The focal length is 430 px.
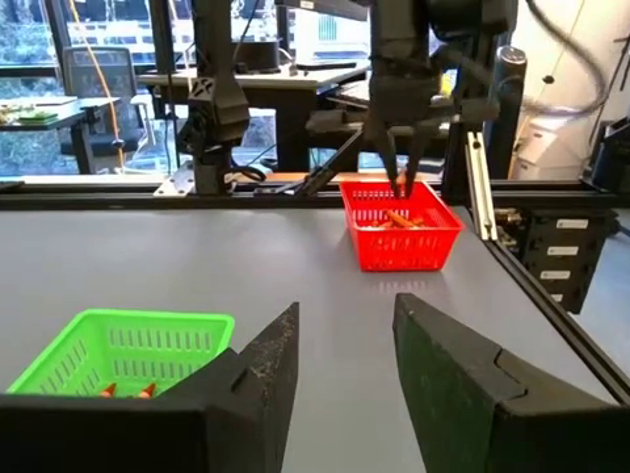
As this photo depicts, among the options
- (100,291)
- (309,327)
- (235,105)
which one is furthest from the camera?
(235,105)

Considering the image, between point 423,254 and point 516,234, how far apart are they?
11.20 inches

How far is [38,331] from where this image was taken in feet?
1.19

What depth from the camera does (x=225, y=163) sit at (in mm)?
622

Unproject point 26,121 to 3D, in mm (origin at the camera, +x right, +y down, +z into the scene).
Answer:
(-1196, -477, 1704)

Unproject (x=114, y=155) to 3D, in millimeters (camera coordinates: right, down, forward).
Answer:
(-1127, -454, 2340)

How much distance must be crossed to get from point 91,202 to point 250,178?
23.8 centimetres

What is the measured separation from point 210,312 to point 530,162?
9.807 feet

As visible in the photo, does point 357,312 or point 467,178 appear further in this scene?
point 467,178

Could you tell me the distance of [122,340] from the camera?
0.29 m

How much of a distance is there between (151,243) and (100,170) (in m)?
2.01

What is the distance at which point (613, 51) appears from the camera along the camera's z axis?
255.2 centimetres

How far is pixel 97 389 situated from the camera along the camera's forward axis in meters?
0.29

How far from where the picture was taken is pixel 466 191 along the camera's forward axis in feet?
2.00

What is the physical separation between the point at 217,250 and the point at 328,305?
16.8 cm

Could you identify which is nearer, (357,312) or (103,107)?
(357,312)

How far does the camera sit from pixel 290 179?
716 millimetres

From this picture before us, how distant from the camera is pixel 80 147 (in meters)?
2.05

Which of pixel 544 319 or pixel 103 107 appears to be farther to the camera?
pixel 103 107

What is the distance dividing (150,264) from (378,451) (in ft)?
1.05

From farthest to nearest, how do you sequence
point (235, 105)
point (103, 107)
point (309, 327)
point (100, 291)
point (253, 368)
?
point (103, 107), point (235, 105), point (100, 291), point (309, 327), point (253, 368)

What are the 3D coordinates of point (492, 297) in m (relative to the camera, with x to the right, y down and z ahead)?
(0.174, 0.060, 0.423)

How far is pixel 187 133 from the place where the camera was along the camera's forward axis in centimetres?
60.4
